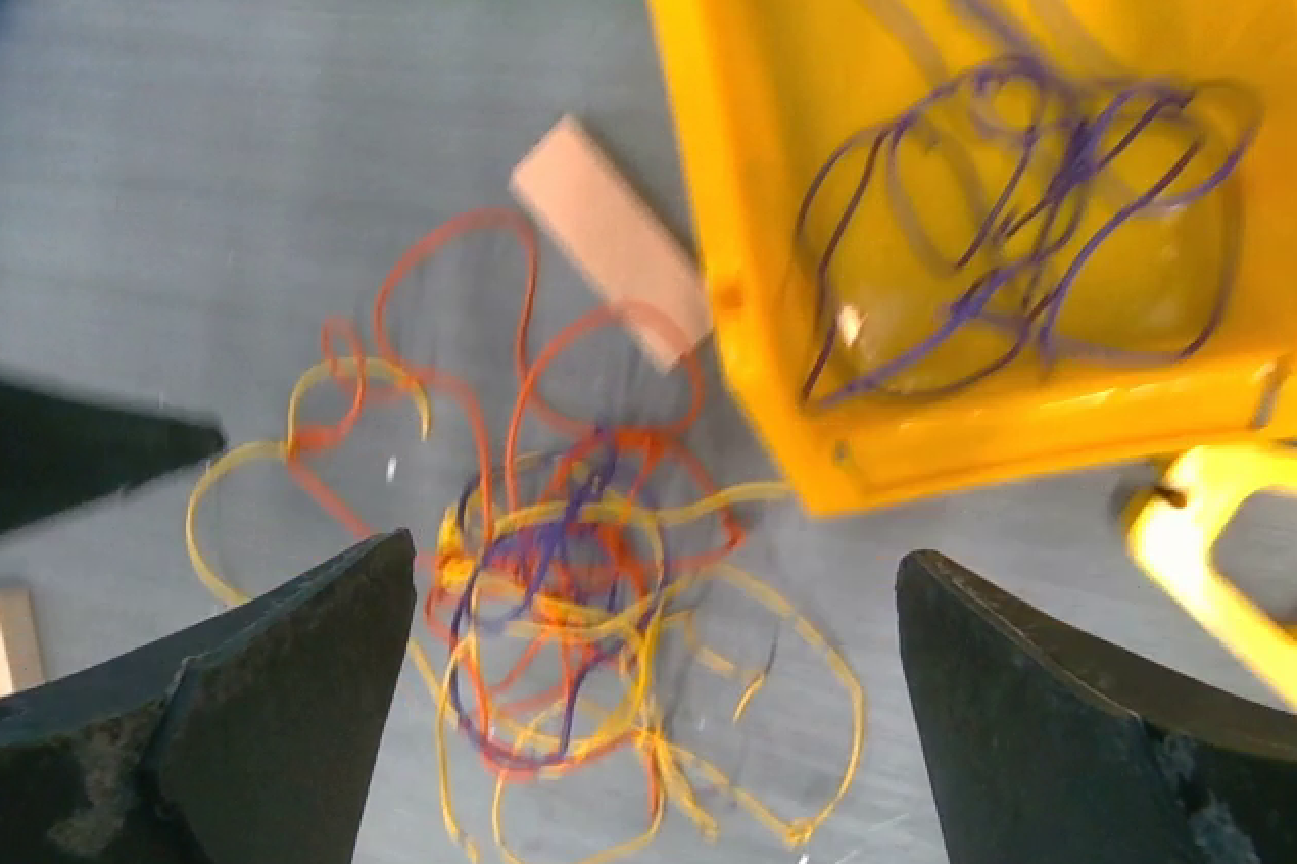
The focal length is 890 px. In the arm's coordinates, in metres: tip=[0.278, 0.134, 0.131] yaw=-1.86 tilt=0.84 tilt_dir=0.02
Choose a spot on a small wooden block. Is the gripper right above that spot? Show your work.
Small wooden block: at (570, 186)
Spot straight below the gripper: (787, 482)
Offset right in the image ≈ -0.062 m
Offset up in the image ≈ 0.085 m
Image right, in the arm's axes = (cos(yaw), sin(yaw)) = (cos(-1.86), sin(-1.86)) = (-0.285, -0.958)
Image up, in the arm's axes = (-sin(yaw), cos(yaw)) = (0.958, -0.285)
Move = offset right × image right + offset up × image up = -0.062 × (-0.285, -0.958) + 0.085 × (0.958, -0.285) = (0.099, 0.035) m
Target = tip + move = (0.278, 0.134) + (0.099, 0.035) = (0.377, 0.169) m
Distance to move = √(0.099² + 0.035²) = 0.105 m
Lined up (within 0.02 m)? 0.105 ≥ 0.02, so no
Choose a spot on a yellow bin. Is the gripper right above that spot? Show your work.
Yellow bin: at (793, 68)
Spot straight below the gripper: (787, 482)
Offset right in the image ≈ 0.001 m
Offset up in the image ≈ 0.115 m
Image right, in the arm's axes = (cos(yaw), sin(yaw)) = (cos(-1.86), sin(-1.86)) = (-0.285, -0.958)
Image up, in the arm's axes = (-sin(yaw), cos(yaw)) = (0.958, -0.285)
Move = offset right × image right + offset up × image up = 0.001 × (-0.285, -0.958) + 0.115 × (0.958, -0.285) = (0.110, -0.034) m
Target = tip + move = (0.278, 0.134) + (0.110, -0.034) = (0.388, 0.100) m
Distance to move = √(0.110² + (-0.034)²) = 0.115 m
Lined up (within 0.02 m)? 0.115 ≥ 0.02, so no
